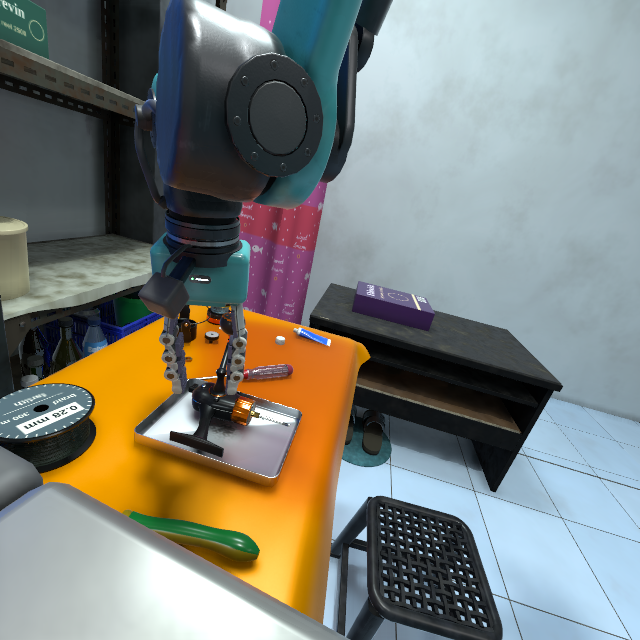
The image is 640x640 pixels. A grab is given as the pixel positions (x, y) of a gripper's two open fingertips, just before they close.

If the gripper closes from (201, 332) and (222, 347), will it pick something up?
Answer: Yes

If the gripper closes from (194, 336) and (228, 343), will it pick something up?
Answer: No

